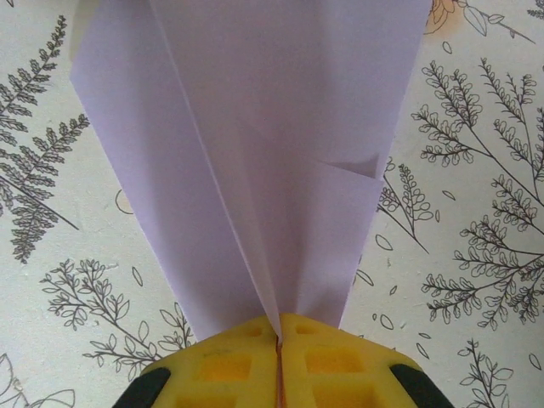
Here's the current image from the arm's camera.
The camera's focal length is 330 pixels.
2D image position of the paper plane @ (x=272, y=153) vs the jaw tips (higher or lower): Higher.
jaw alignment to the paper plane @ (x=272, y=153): Left 2 mm; up 43 mm.
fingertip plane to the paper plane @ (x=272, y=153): 27 mm.
